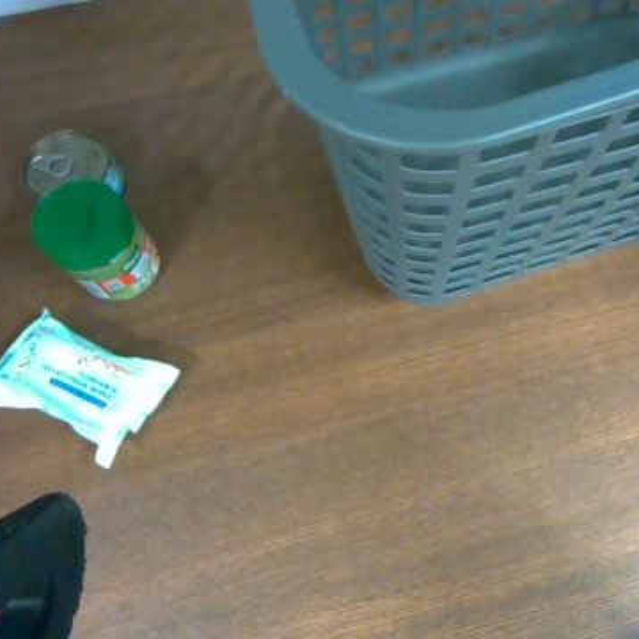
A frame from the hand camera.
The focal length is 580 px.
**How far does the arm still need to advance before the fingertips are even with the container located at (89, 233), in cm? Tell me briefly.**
Something like 32.8 cm.

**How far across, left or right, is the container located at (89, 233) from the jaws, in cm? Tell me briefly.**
Close to 22.6 cm left.

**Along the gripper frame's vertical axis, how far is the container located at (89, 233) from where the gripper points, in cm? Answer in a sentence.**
Move 5.4 cm down.

